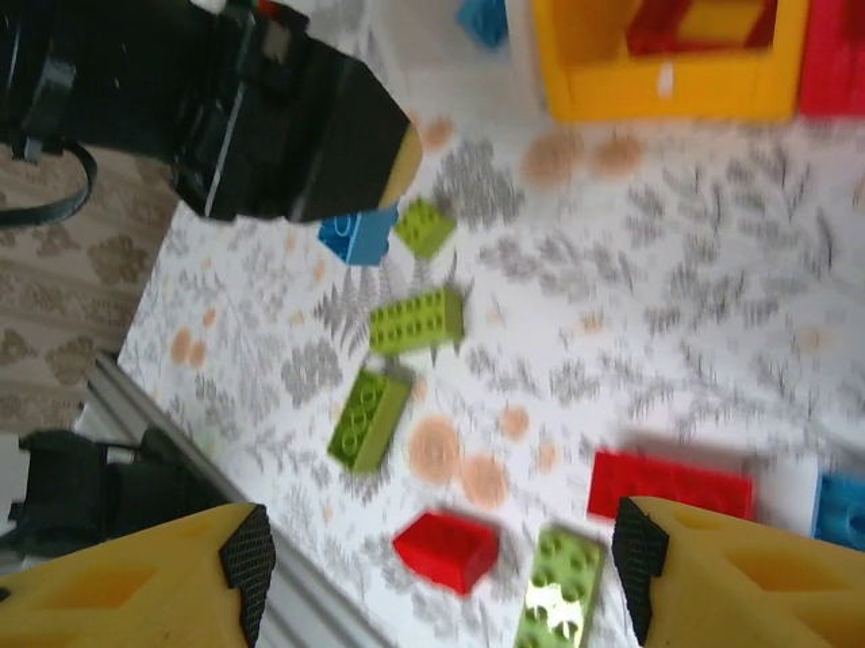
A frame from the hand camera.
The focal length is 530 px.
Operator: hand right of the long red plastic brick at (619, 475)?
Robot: No.
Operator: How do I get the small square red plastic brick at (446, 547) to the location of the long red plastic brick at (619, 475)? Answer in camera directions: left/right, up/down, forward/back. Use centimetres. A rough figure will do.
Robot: 8 cm to the right, 5 cm up, 4 cm back.
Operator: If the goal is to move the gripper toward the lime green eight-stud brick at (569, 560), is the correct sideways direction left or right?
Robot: Right.
